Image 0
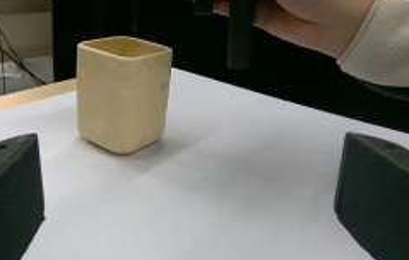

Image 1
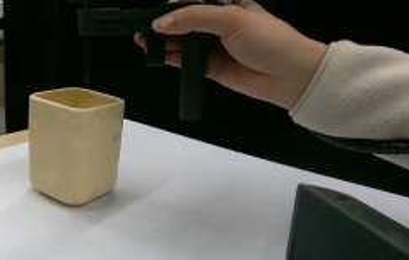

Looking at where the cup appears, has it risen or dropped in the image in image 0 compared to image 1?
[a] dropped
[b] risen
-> [b] risen
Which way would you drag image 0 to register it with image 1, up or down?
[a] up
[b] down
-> [b] down
